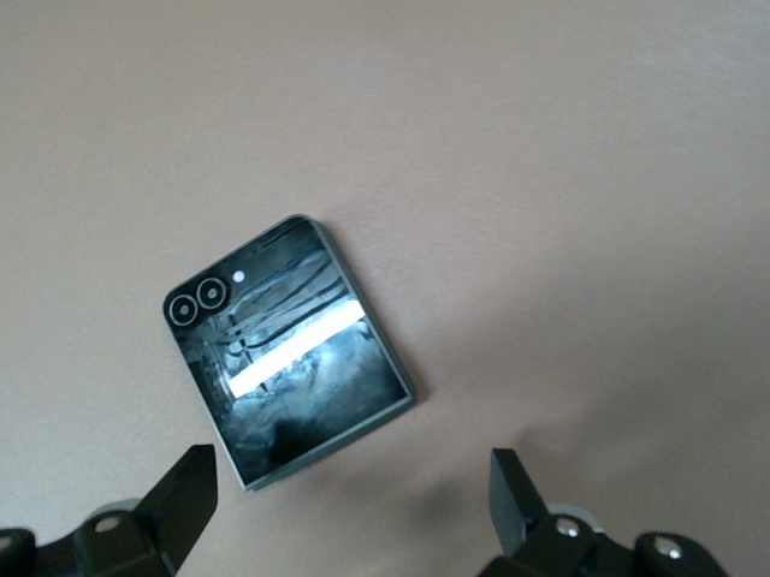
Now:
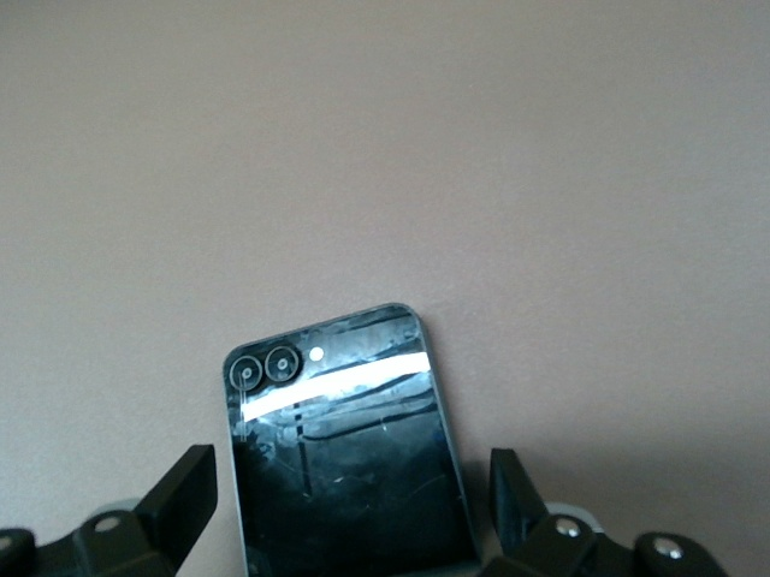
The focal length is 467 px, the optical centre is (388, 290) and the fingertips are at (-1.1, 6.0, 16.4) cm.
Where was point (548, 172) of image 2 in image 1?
[406, 67]
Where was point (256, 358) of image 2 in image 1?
[189, 295]
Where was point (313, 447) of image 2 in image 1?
[257, 353]
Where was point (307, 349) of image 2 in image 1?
[229, 274]
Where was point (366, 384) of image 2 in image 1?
[286, 289]
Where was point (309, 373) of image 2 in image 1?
[237, 294]
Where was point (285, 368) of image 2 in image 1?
[216, 296]
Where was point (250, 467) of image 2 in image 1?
[210, 383]
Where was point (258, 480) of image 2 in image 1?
[219, 391]
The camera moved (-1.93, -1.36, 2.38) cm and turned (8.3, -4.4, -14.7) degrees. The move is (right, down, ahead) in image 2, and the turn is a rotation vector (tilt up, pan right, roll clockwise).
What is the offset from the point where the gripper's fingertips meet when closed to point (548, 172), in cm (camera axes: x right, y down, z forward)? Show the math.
Same point in image 1: (406, 67)
Lens distortion: small
Without the rotation = (406, 67) rotated by (-8.3, 4.4, 14.7) degrees = (485, 158)
Parallax in x = 485 - 548 = -63 px
Pixels from centre = 485 - 388 = 97 px
Depth = (focal length · move right - pixels from centre · move ahead) / parallax = (467 · (-1.93) - 97 · 2.38) / (-63) = (-901.31 - 230.86) / (-63) = -1132.17 / (-63) = 18.0 cm
Right of the camera = (x - centre x) · depth / focal length = (548 - 388) · 18.0 / 467 = 6.2 cm
Down from the camera = (y - centre y) · depth / focal length = (172 - 290) · 18.0 / 467 = -4.5 cm
Offset = (right, down, depth) - fingertips = (6.2, -4.5, 18.0) - (-1.1, 6.0, 16.4) = (7.3, -10.5, 1.6) cm
Between the fingers? no
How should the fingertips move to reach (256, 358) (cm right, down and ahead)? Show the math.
Same point in image 1: (189, 295)
Lens distortion: small
Without the rotation = (189, 295) rotated by (-8.3, 4.4, 14.7) degrees = (226, 316)
Parallax in y = 316 - 358 = -42 px
Pixels from centre = 316 - 290 = 26 px
Depth = (focal length · move down - pixels from centre · move ahead) / parallax = (467 · (-1.36) - 26 · 2.38) / (-42) = (-635.12 - 61.88) / (-42) = -697 / (-42) = 16.6 cm
Right of the camera = (x - centre x) · depth / focal length = (256 - 388) · 16.6 / 467 = -4.7 cm
Down from the camera = (y - centre y) · depth / focal length = (358 - 290) · 16.6 / 467 = 2.4 cm
Offset = (right, down, depth) - fingertips = (-4.7, 2.4, 16.6) - (-1.1, 6.0, 16.4) = (-3.6, -3.6, 0.2) cm
Between the fingers? no
